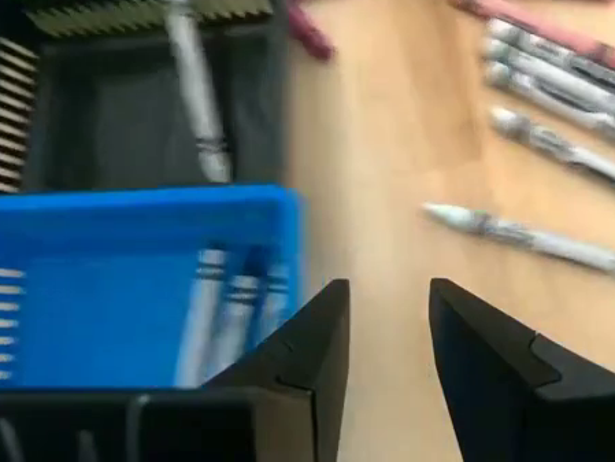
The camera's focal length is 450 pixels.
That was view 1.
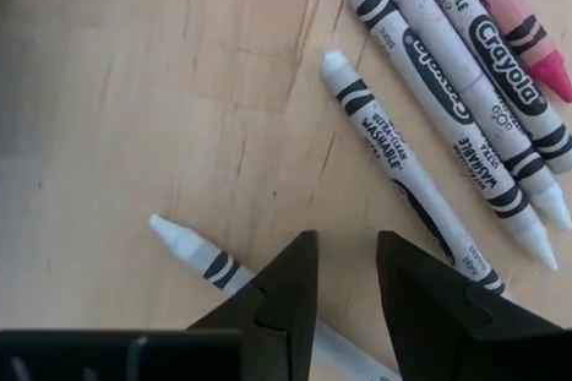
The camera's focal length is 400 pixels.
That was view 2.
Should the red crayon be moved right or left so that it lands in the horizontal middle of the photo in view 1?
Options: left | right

left

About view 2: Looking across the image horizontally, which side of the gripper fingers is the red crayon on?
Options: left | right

right

